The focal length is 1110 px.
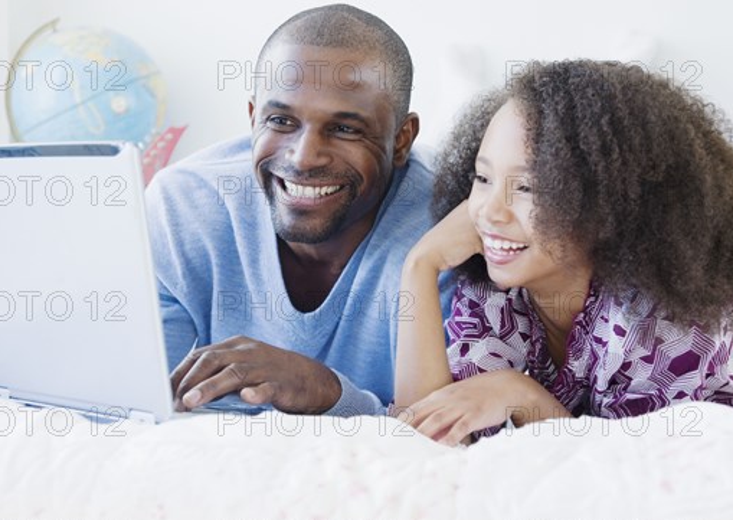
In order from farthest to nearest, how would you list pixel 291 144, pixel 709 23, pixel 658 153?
pixel 709 23 > pixel 291 144 > pixel 658 153

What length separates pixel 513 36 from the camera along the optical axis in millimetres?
2521

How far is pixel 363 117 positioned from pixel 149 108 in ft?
4.46

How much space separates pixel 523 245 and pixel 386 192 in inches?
13.1

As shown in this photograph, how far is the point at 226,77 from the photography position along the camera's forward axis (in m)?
2.77

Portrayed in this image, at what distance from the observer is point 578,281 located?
4.03ft

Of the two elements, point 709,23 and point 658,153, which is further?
point 709,23

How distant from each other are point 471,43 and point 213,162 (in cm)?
108

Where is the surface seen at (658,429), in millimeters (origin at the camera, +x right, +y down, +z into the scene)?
(215, 125, 817)

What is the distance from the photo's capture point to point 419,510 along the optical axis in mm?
739

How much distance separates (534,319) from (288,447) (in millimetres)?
554

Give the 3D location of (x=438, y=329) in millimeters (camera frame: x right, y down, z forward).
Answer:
(78, 75, 1207)

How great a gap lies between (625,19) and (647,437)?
5.98 feet

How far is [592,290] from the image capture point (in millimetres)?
1229

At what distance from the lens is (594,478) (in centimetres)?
74

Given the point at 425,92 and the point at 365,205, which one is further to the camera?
the point at 425,92

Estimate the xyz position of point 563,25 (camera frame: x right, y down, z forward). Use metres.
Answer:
(0.44, -0.53, 2.49)

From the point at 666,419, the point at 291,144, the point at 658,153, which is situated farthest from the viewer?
the point at 291,144

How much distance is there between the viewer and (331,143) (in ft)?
4.48

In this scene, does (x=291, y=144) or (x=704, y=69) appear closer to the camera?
(x=291, y=144)

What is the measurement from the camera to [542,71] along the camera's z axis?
1198mm

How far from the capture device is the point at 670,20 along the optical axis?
7.96ft

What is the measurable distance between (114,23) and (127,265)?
209cm
